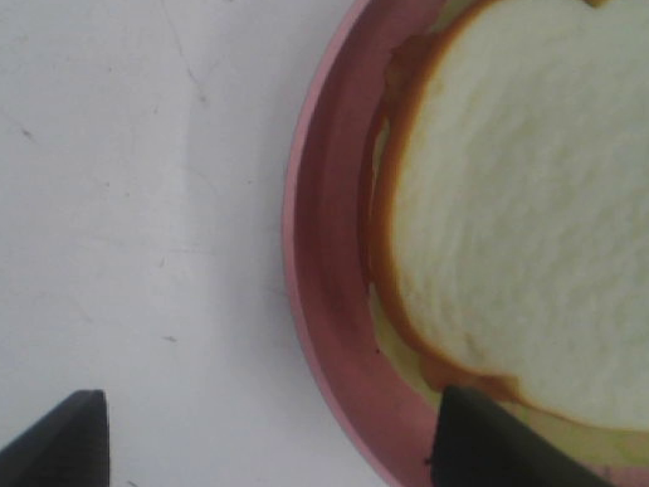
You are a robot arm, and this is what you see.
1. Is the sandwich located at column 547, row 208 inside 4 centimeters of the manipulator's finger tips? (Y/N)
N.
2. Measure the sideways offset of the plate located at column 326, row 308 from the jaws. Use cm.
1.9 centimeters right.
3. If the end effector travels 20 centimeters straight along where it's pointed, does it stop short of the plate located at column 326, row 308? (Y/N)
N.
